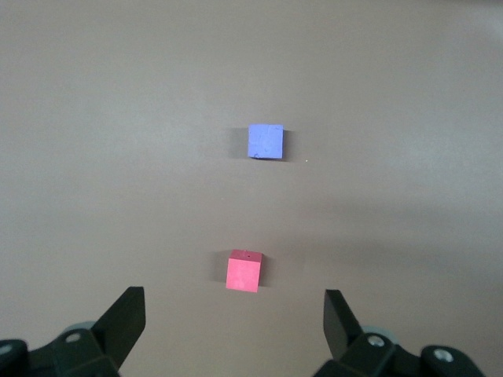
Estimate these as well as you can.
**Euclidean distance, fingertips → the point at (266, 143), in cm? A rough figure will do. Digits only.**
41

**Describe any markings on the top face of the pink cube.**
It has a few small dark specks on it.

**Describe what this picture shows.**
A blue cube and a pink cube sit apart on a plain greyish-beige surface, with two black gripper fingers at the bottom edge.

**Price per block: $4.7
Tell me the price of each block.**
Each block costs $4.7.

**Going 60 centimeters along the direction the fingers point: short of the red-pink cube at (244, 271) still? Yes or no?**
no

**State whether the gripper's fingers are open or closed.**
Open

